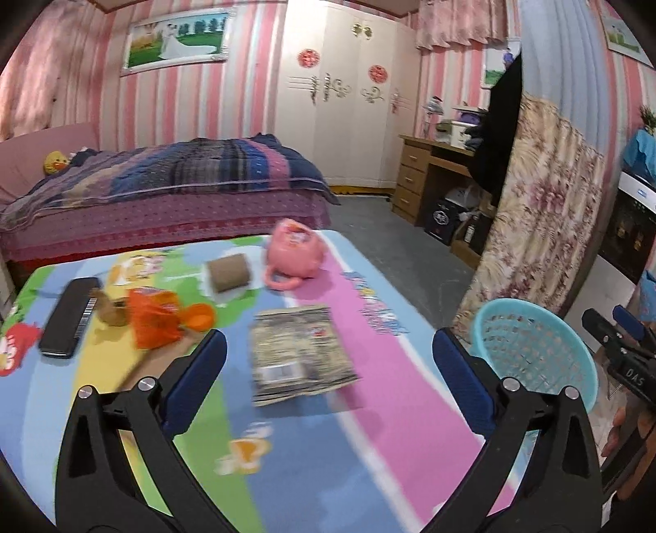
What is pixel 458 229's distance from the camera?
1.66 metres

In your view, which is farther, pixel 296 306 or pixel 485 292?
pixel 485 292

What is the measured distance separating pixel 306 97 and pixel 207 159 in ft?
5.09

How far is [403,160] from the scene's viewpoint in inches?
81.95

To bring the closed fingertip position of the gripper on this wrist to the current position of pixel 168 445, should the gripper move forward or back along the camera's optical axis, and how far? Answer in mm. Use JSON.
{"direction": "back", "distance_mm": 91}

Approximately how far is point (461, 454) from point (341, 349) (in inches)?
6.48

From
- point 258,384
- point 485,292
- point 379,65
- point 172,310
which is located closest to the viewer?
point 258,384

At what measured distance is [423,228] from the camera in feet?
6.72

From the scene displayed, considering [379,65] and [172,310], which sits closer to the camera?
[172,310]

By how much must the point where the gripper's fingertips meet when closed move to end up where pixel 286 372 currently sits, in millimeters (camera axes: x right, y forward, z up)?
(-39, 88, -69)

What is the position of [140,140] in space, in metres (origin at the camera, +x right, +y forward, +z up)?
(-2.152, 2.067, 1.383)

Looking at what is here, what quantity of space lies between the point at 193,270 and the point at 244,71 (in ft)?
9.44

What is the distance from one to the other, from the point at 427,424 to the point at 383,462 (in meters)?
0.06

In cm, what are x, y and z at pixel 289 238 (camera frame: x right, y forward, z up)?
(-5.2, 34.1, 3.1)

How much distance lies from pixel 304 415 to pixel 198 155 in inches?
50.81

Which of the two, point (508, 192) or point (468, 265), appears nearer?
point (508, 192)

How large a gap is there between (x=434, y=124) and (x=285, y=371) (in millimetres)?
2603

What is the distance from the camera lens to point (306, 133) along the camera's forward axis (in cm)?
222.3

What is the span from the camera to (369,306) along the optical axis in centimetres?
33.1

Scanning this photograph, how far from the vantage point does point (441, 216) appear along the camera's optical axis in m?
1.82

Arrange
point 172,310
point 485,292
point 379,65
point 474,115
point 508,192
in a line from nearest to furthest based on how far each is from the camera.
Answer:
point 172,310, point 508,192, point 485,292, point 474,115, point 379,65

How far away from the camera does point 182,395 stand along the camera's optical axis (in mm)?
65

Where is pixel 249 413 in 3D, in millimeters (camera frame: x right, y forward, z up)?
(-69, 188, -136)

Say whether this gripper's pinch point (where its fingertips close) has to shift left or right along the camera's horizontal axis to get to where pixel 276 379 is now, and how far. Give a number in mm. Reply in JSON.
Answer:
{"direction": "left", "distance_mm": 47}

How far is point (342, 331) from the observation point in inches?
11.32

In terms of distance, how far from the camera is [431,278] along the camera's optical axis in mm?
1381

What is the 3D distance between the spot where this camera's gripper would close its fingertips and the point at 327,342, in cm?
13.0
